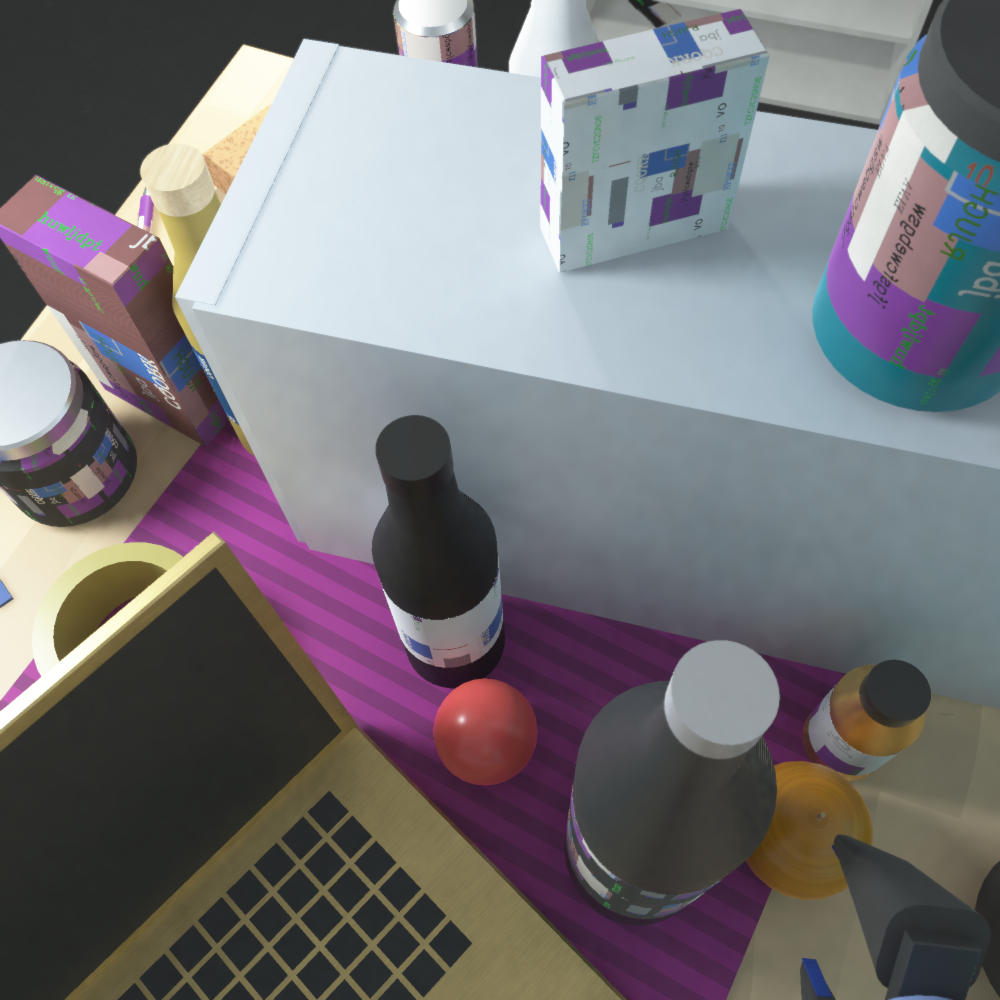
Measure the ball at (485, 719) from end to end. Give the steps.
Actual span ≈ 5.4 cm
Edges: (485, 679), (485, 784)
Span in pixels = 784 - 679 = 105 px
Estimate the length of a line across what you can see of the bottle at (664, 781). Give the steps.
Actual span ≈ 7.4 cm
Edges: (574, 779), (776, 785)
Span in pixels = √((776 - 574)² + (785 - 779)²) = 202 px
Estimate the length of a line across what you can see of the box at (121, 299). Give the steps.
Actual span ≈ 18.8 cm
Edges: (36, 175), (215, 435)
Span in pixels = √((215 - 36)² + (435 - 175)²) = 316 px
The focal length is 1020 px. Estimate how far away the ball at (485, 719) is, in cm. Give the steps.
Depth = focal length × actual span / span in pixels = 1020 × 5.4 / 105 = 52.5 cm
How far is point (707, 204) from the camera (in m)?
0.41
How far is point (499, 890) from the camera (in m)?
0.54
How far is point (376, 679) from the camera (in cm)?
60.2
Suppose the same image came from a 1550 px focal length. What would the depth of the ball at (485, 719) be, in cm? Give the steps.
Depth = focal length × actual span / span in pixels = 1550 × 5.4 / 105 = 79.7 cm
